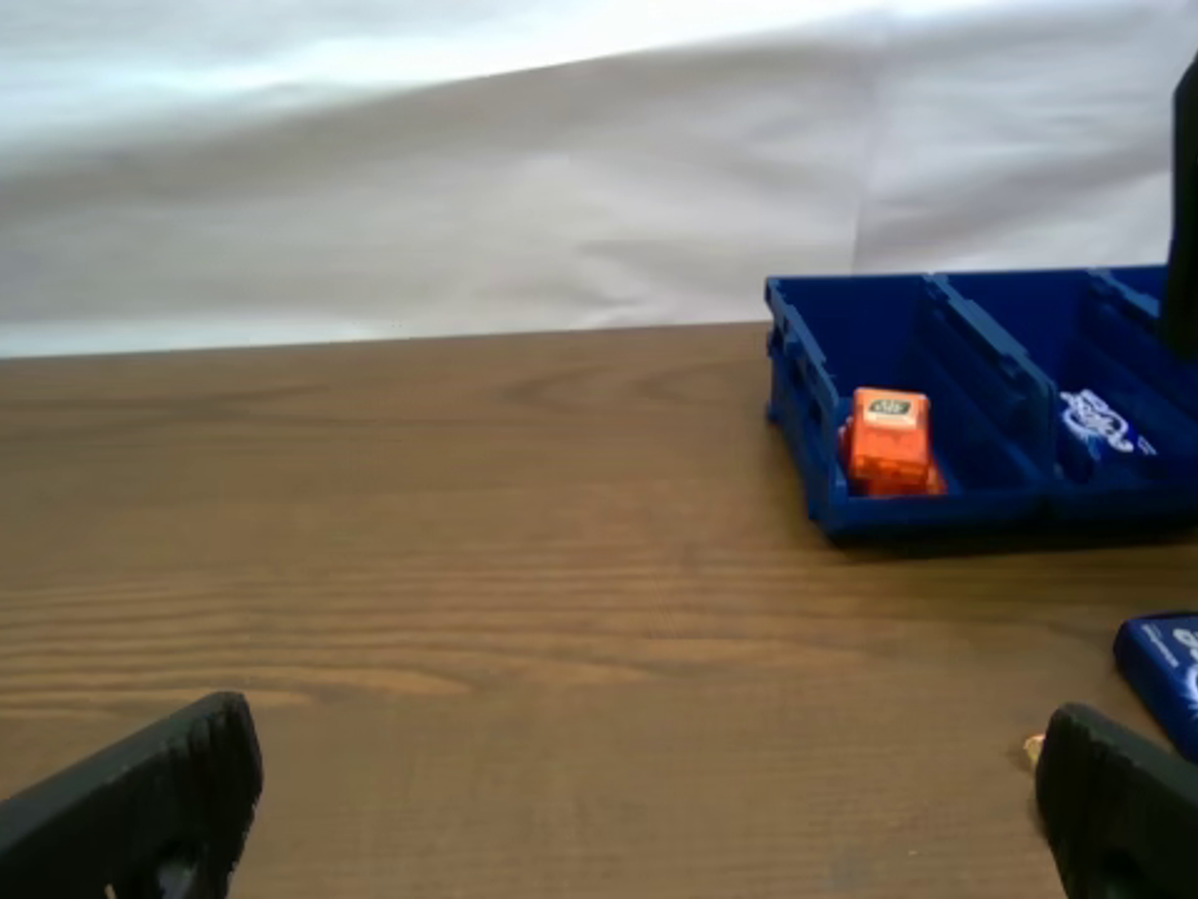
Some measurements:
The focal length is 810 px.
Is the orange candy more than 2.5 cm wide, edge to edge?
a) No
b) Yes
b)
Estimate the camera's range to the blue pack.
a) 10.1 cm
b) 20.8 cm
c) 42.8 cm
c)
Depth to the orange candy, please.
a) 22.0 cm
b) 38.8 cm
b)
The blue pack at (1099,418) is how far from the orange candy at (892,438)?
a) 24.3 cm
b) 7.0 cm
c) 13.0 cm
c)
